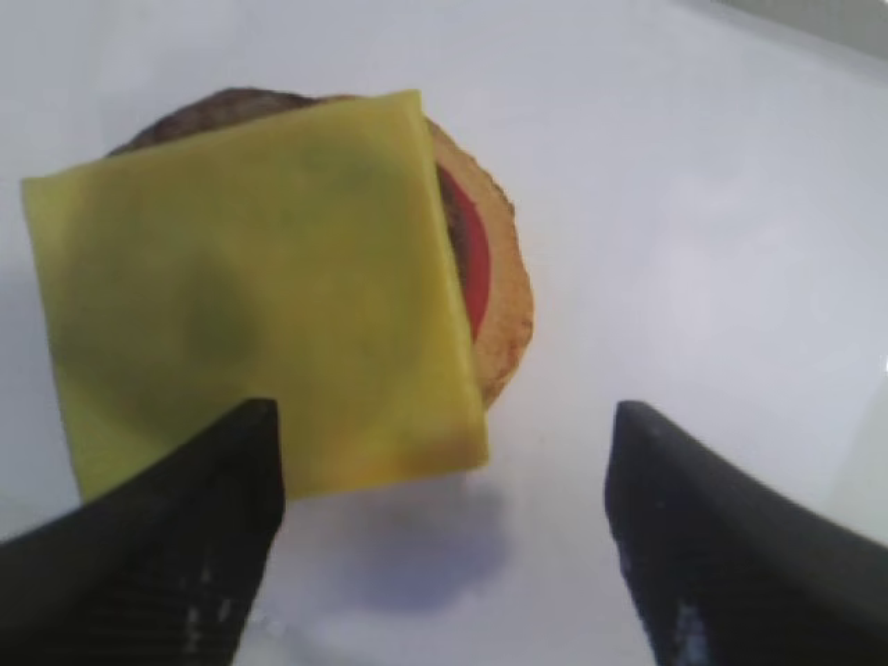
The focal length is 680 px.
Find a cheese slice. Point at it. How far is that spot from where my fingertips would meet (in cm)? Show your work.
Where the fingertips would meet: pixel (445, 450), depth ≈ 12.2 cm
Cheese slice: pixel (267, 257), depth ≈ 14.7 cm
Ahead = object depth - fingertip depth = 14.7 - 12.2 = 2.5 cm
Right of the fingertips ≈ -3.9 cm
Down from the fingertips ≈ -3.7 cm
Distance = √(ahead² + right² + down²) = √(2.5² + (-3.9)² + (-3.7)²) = 5.9 cm
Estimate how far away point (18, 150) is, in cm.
19.1
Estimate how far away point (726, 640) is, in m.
0.081
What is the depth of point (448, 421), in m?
0.142
